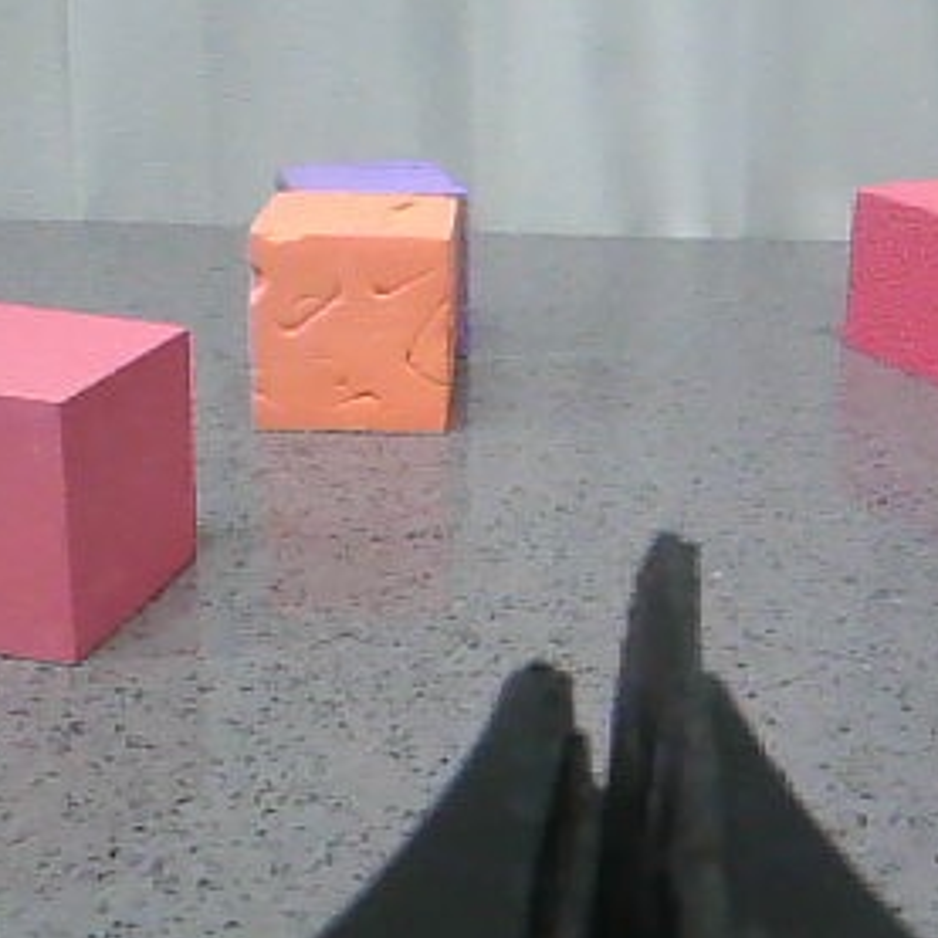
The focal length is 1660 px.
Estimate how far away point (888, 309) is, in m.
0.599
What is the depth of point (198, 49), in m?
0.765
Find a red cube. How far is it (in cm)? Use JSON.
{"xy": [1, 448], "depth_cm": 35.1}
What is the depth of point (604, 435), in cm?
52.1
